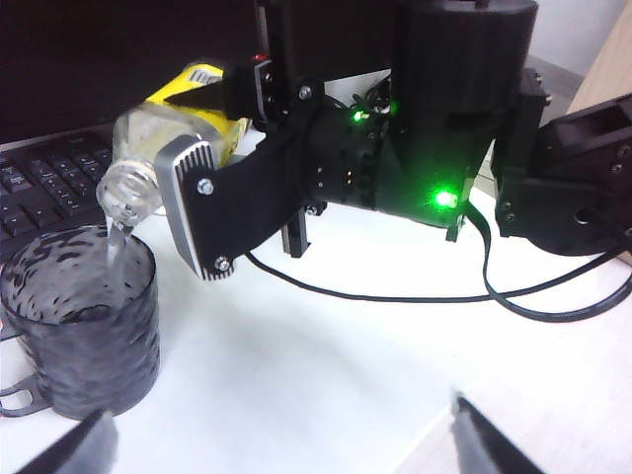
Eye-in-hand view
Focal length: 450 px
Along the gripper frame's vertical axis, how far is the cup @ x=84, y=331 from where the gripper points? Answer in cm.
Down 7.1 cm
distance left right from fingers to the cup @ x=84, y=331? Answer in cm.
Left 11.2 cm
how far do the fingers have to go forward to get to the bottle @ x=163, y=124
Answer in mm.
179 mm
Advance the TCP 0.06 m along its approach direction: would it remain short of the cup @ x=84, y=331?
Yes
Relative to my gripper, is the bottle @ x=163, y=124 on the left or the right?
Left
